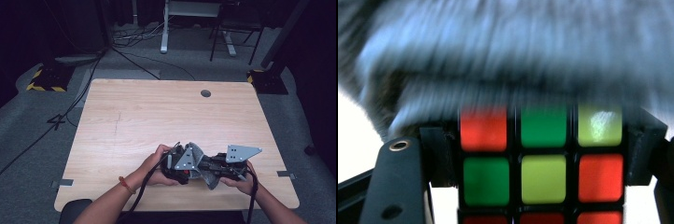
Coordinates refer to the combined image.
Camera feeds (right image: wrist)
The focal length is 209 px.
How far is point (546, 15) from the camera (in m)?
0.078
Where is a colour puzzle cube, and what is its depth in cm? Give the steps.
Location: (542, 162)
Edges: (458, 164), (624, 164)
Size in the image = 624 - 458 = 166 px
Physical size: about 6.1 cm
Distance from the camera = focal length * physical size / size in the image = 209 * 6.1 / 166 = 7.7 cm
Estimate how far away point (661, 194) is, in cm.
6.9
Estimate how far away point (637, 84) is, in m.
0.068
